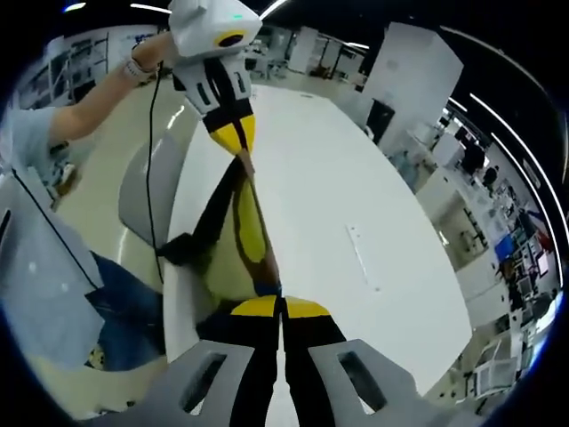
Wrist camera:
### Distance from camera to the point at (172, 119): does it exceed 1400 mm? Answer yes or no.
Yes.

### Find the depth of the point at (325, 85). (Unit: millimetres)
4773 mm.

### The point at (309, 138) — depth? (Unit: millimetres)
981 mm.

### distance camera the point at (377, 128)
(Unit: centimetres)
232.8 cm.

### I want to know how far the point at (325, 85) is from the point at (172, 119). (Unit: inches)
179.9 in.

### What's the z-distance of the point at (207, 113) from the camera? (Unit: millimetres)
163 mm.

